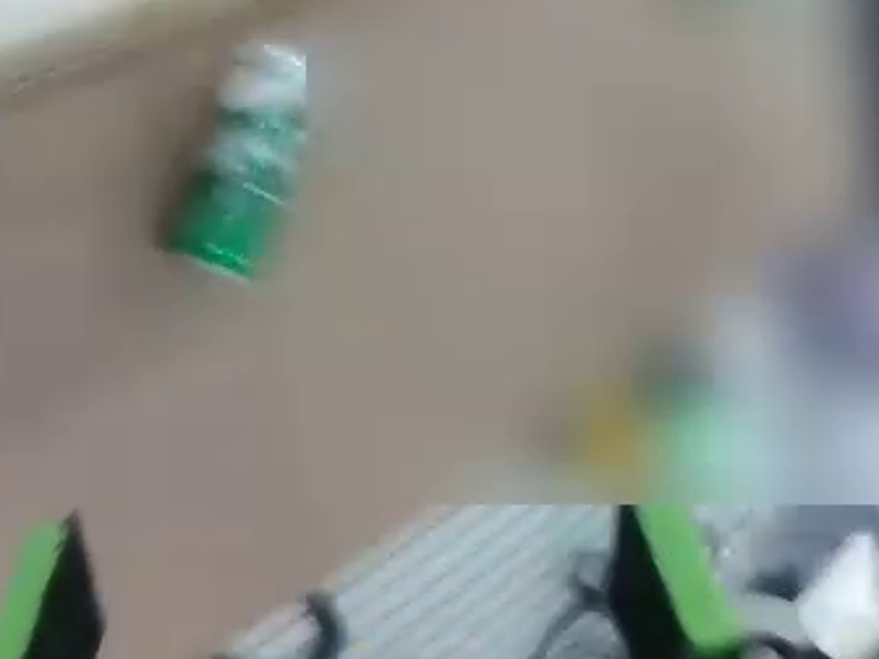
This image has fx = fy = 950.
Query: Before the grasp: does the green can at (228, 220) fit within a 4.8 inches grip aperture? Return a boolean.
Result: true
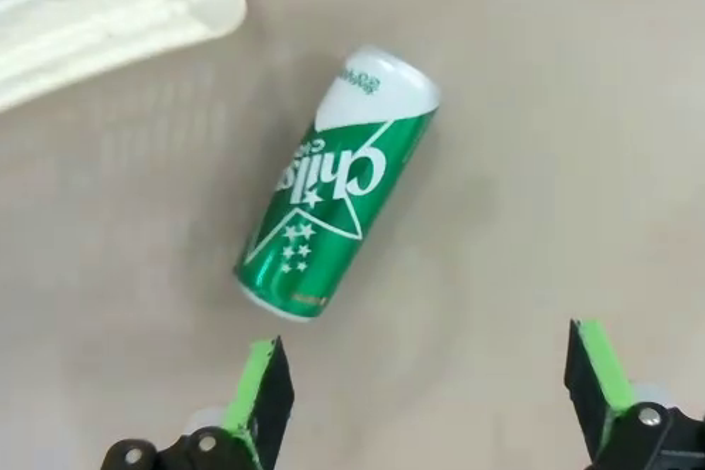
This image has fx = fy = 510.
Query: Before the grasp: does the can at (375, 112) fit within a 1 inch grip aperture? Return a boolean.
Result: false
